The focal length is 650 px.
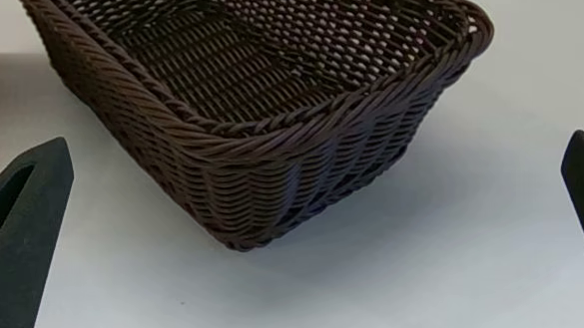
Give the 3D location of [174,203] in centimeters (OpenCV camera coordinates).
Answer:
(-6.6, 2.2, 35.7)

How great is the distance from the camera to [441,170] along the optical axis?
378 mm

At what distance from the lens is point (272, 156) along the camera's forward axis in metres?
0.268

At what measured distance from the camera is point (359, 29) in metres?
0.402

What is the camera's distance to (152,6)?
0.490 metres

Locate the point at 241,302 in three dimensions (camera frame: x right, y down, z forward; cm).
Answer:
(-2.5, 6.6, 30.5)

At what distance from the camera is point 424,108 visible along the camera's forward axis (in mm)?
328

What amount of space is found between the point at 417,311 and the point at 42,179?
0.756ft

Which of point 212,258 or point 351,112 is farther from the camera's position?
point 212,258

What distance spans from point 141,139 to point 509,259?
19.9cm

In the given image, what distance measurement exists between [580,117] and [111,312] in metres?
0.310

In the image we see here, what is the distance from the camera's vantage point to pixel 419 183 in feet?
1.215

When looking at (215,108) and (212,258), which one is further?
(215,108)

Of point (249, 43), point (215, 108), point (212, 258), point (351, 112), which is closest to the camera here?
point (351, 112)

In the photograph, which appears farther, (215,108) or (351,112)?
(215,108)

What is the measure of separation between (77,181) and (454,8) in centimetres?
23.1

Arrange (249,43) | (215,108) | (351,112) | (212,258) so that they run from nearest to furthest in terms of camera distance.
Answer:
1. (351,112)
2. (212,258)
3. (215,108)
4. (249,43)

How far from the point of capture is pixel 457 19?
0.344 metres

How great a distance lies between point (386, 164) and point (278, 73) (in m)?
0.122

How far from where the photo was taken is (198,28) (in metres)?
0.485

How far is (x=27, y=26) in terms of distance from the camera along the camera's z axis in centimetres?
51.0

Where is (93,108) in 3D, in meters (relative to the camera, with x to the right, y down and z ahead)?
(-0.126, -0.035, 0.403)

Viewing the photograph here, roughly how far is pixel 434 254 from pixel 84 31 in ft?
0.698
